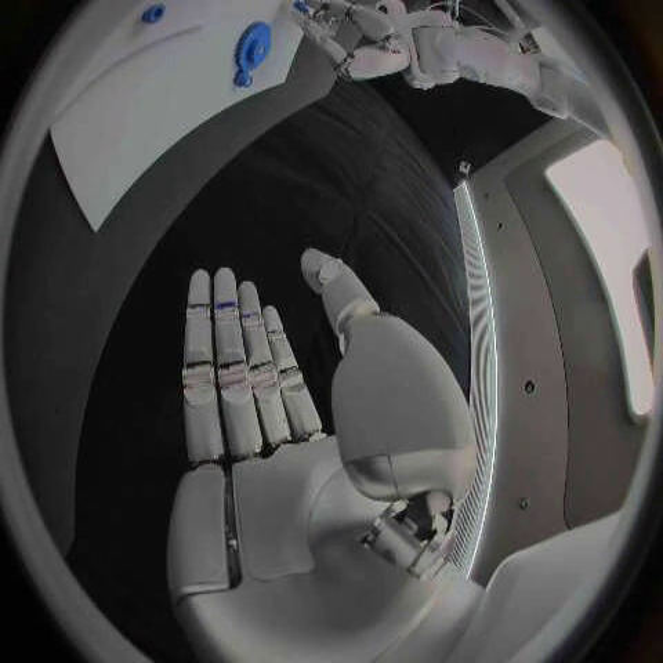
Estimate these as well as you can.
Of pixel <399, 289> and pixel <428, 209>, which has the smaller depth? pixel <399, 289>
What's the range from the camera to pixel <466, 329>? 1.54 meters
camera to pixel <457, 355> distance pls 1.33 meters
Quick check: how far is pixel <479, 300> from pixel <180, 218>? 2.42 meters
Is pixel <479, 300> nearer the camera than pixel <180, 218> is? no
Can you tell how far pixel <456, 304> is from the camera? 1.48 meters
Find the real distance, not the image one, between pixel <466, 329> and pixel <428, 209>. 1.03 meters
